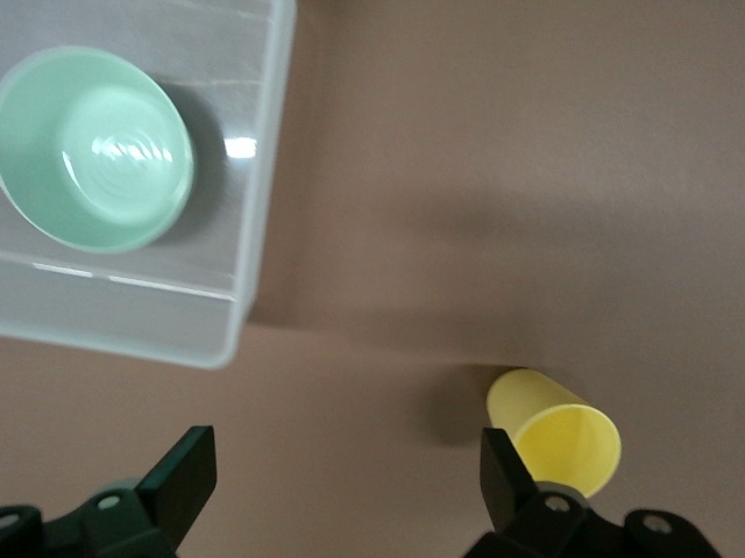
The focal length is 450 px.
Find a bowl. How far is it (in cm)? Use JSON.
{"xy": [97, 157], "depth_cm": 31.8}
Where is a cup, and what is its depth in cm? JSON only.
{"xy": [567, 442], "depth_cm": 35.4}
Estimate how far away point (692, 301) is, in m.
0.36
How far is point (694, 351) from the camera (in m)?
0.38
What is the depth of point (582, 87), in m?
0.32
